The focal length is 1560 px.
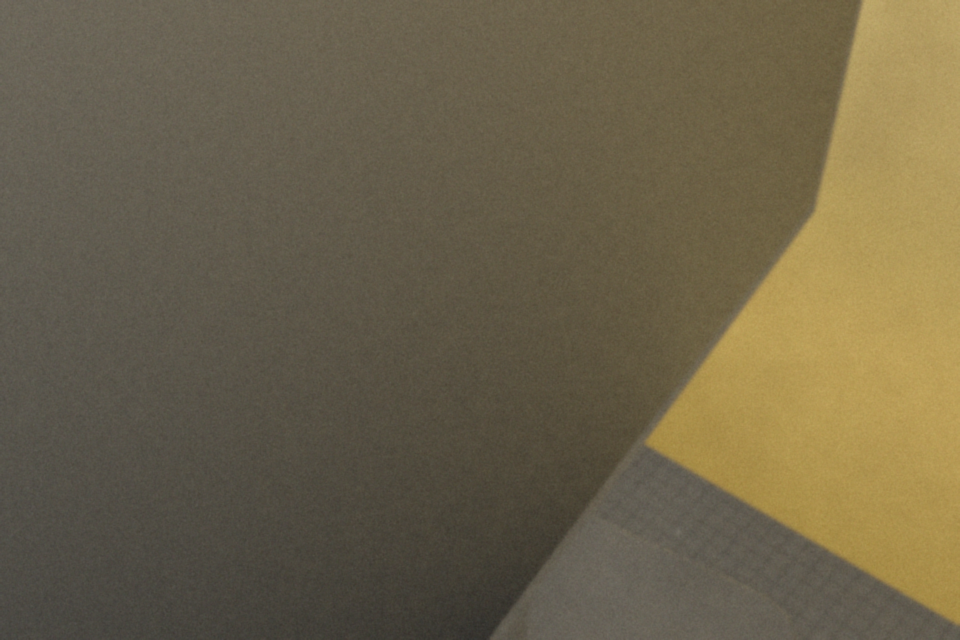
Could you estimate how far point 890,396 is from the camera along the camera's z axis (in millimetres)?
781

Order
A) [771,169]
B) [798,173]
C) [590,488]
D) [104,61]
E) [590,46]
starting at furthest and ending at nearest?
[798,173]
[771,169]
[590,488]
[590,46]
[104,61]

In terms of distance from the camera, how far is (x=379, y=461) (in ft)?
1.272

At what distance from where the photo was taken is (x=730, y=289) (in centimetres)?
64.4

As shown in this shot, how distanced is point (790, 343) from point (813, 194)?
0.114 meters

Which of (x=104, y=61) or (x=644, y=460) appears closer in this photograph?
(x=104, y=61)

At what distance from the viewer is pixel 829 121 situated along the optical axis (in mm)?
689

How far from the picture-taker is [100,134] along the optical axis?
0.797 ft

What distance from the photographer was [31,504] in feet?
0.865

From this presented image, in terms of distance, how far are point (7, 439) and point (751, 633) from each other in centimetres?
43.3

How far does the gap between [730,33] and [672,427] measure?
41.8 centimetres

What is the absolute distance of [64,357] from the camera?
25.6 cm

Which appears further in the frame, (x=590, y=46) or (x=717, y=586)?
(x=717, y=586)

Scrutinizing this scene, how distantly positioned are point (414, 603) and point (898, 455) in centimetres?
41.9

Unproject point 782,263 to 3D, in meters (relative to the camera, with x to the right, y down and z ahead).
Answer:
(0.152, -0.028, 0.783)

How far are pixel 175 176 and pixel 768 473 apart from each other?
0.647m

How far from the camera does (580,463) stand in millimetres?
545

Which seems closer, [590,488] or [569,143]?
[569,143]

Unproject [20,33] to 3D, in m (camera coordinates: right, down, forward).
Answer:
(-0.064, -0.040, 0.219)

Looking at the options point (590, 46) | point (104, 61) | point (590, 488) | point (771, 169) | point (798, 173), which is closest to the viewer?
point (104, 61)

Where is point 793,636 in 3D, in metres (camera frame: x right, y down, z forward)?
(0.126, 0.127, 0.628)

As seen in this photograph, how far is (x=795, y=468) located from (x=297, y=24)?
0.620 metres

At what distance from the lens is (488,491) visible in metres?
0.469
